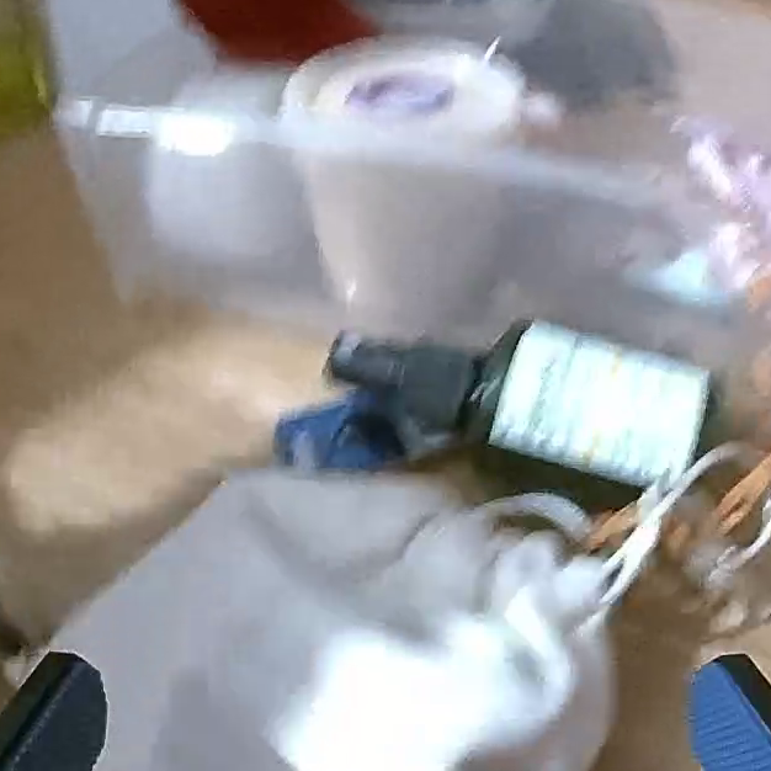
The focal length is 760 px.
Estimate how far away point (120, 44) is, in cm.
30.1
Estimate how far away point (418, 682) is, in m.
0.11
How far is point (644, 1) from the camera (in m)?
0.23
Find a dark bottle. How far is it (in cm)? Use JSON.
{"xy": [586, 404], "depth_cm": 15.3}
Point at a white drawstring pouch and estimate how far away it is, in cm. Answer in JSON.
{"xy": [360, 682], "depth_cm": 11.3}
